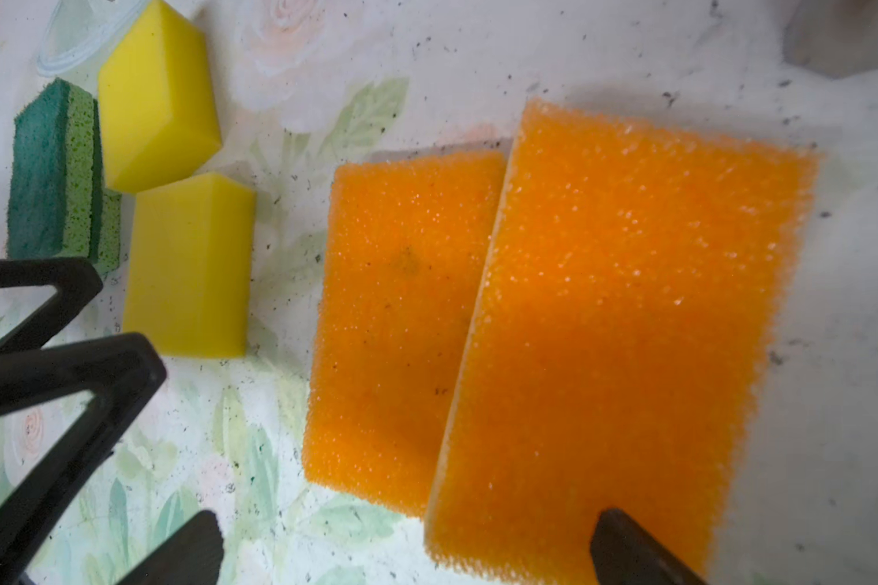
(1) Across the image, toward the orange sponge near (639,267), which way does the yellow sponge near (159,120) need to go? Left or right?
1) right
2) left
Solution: 1
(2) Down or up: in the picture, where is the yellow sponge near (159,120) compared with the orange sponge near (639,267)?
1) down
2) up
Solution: 2
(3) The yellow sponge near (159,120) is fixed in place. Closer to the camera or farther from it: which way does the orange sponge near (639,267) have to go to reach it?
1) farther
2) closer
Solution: 1
